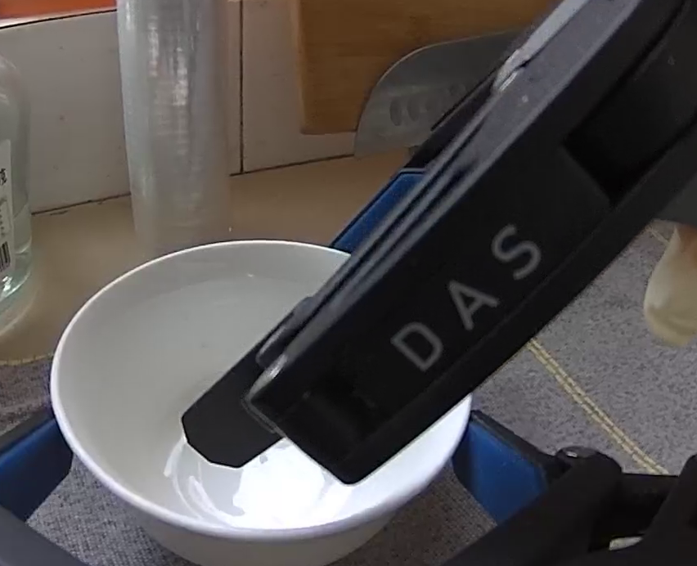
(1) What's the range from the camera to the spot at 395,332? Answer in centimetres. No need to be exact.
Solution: 7
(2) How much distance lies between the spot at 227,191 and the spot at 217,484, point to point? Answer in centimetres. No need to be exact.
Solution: 16
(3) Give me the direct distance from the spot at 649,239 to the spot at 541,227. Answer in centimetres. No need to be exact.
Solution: 32
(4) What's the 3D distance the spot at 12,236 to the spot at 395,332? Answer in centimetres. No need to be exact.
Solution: 21
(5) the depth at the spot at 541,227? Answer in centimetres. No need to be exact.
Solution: 6
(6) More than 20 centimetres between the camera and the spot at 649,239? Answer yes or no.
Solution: yes
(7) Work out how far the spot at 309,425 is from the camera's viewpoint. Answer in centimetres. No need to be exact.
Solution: 8
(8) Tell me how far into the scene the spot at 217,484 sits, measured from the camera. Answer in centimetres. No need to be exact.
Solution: 16
